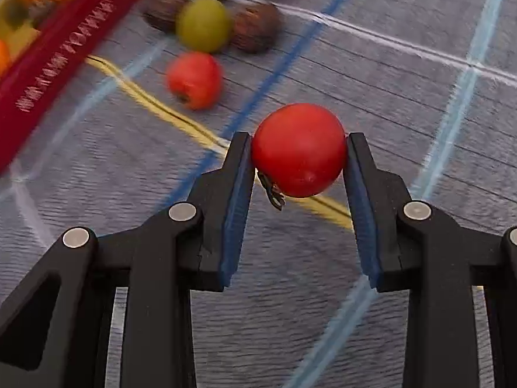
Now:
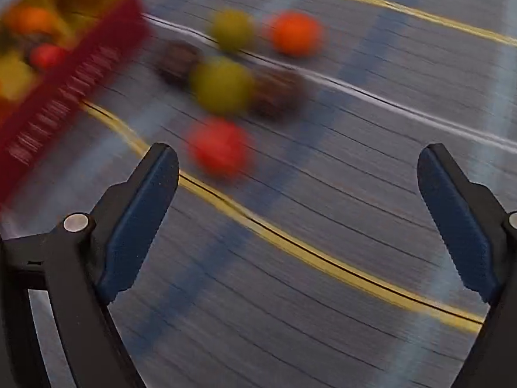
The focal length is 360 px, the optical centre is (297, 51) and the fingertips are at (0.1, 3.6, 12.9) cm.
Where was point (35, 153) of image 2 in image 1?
[37, 102]
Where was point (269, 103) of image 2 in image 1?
[245, 36]
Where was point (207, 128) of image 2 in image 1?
[186, 63]
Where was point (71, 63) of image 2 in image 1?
[72, 20]
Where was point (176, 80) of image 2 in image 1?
[163, 24]
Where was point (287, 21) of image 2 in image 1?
out of view
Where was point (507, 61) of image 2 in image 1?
out of view
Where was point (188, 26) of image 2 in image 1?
out of view
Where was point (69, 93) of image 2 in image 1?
[69, 46]
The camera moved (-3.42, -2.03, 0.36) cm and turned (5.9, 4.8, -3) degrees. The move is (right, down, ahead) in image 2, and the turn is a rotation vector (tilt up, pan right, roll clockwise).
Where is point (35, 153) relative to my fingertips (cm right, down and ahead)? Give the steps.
Same point in image 1: (37, 102)
Lens distortion: noticeable, but triangulation still works here
Without the rotation = (37, 102) rotated by (-5.9, -4.8, 3) degrees = (-21, 130)
Disparity in x = -21 − 35 = -56 px
Pixels from centre = -21 − 297 = -318 px
Depth = (focal length × move right − pixels from centre × move ahead) / disparity = (360 × (-3.42) − (-318) × 0.36) / (-56) = (-1231.2 − (-114.48)) / (-56) = -1116.72 / (-56) = 19.9 cm
Right of the camera ≈ -18.7 cm
Down from the camera ≈ 7.3 cm
From the fingertips = (right, down, depth) − fingertips = (-18.7, 7.3, 19.9) − (0.1, 3.6, 12.9) = (-18.8, 3.7, 7.0) cm
Between the fingers? no
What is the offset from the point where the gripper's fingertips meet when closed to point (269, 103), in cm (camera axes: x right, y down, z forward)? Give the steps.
Same point in image 1: (245, 36)
Lens distortion: small
Without the rotation = (245, 36) rotated by (-5.9, -4.8, 3) degrees = (214, 70)
Disparity in x = 214 − 269 = -55 px
Pixels from centre = 214 − 297 = -83 px
Depth = (focal length × move right − pixels from centre × move ahead) / disparity = (360 × (-3.42) − (-83) × 0.36) / (-55) = (-1231.2 − (-29.88)) / (-55) = -1201.32 / (-55) = 21.8 cm
Right of the camera = (x − centre x) × depth / focal length = (269 − 297) × 21.8 / 360 = -1.7 cm
Down from the camera = (y − centre y) × depth / focal length = (103 − 51) × 21.8 / 360 = 3.1 cm
From the fingertips = (right, down, depth) − fingertips = (-1.7, 3.1, 21.8) − (0.1, 3.6, 12.9) = (-1.8, -0.5, 8.9) cm
Between the fingers? no
